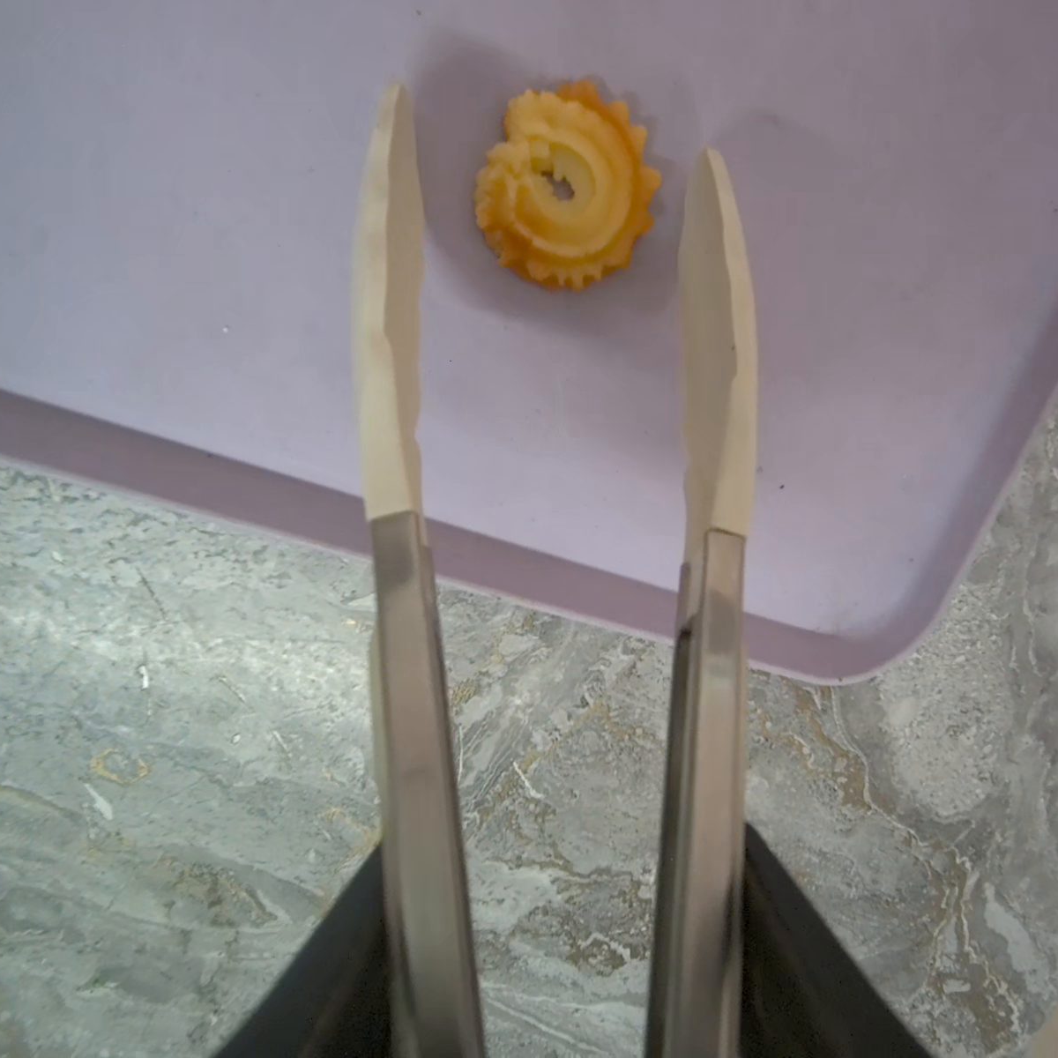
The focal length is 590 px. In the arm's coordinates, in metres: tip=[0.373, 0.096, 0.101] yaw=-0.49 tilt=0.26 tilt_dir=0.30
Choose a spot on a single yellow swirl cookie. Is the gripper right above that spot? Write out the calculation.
Single yellow swirl cookie: pixel (567, 188)
Where the gripper would land: (606, 864)
Offset right in the picture ≈ 0.007 m, after correcting for the viewing angle (in raw pixels, the point is left of the landing spot)
Offset up in the picture ≈ 0.107 m
Picture right, in the arm's axes = (cos(yaw), sin(yaw)) = (cos(-0.49), sin(-0.49)) = (0.882, -0.471)
Picture up, in the arm's axes = (-sin(yaw), cos(yaw)) = (0.471, 0.882)
Move = offset right × picture right + offset up × picture up = 0.007 × (0.882, -0.471) + 0.107 × (0.471, 0.882) = (0.057, 0.091) m
Goal = tip + move = (0.373, 0.096) + (0.057, 0.091) = (0.430, 0.187) m
Length of the move = √(0.057² + 0.091²) = 0.107 m
Lined up (within 0.02 m)? 0.107 ≥ 0.02, so no
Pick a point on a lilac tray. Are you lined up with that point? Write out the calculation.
Lilac tray: pixel (36, 230)
Where the gripper would land: (606, 864)
Offset right in the picture ≈ -0.108 m
Offset up in the picture ≈ 0.096 m
Picture right, in the arm's axes = (cos(yaw), sin(yaw)) = (cos(-0.49), sin(-0.49)) = (0.882, -0.471)
Picture up, in the arm's axes = (-sin(yaw), cos(yaw)) = (0.471, 0.882)
Move = offset right × picture right + offset up × picture up = -0.108 × (0.882, -0.471) + 0.096 × (0.471, 0.882) = (-0.050, 0.136) m
Goal = tip + move = (0.373, 0.096) + (-0.050, 0.136) = (0.323, 0.232) m
Length of the move = √((-0.050)² + 0.136²) = 0.145 m
Lined up (within 0.02 m)? 0.145 ≥ 0.02, so no
